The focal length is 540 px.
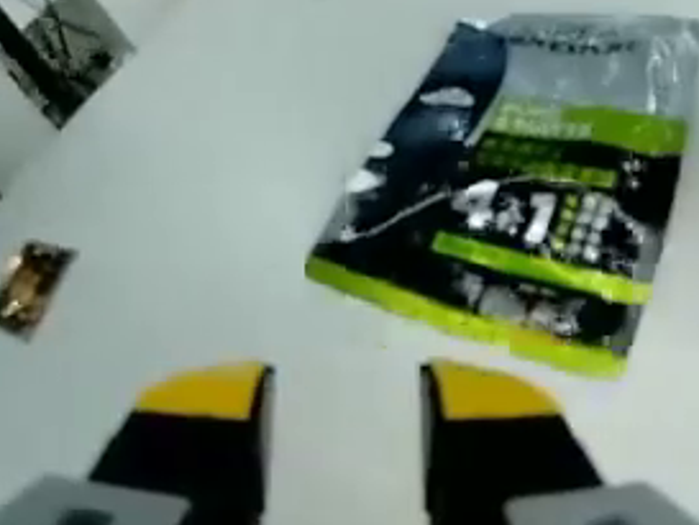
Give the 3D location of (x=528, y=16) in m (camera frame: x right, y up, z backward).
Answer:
(0.085, 0.111, -0.221)

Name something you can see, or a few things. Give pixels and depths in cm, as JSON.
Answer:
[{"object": "gold packet", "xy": [29, 285], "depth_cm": 27.3}]

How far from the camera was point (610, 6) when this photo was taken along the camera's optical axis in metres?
0.201

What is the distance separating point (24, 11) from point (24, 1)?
3.5cm

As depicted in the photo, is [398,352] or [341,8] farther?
[341,8]

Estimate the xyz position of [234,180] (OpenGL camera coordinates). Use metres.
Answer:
(-0.054, 0.038, -0.246)

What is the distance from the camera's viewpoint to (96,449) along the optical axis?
0.623 feet

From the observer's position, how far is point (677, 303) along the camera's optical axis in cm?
13.2

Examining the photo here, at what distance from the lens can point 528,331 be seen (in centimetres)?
14.8

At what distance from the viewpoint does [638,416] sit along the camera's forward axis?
0.401 ft

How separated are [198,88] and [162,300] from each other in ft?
0.521

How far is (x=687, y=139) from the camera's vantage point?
153 millimetres

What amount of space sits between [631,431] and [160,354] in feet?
0.550

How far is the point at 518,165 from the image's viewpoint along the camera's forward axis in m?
0.177

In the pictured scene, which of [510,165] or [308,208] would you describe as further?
[308,208]

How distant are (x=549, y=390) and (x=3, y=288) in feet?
0.997

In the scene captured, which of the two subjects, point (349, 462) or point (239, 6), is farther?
point (239, 6)

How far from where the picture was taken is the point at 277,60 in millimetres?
293
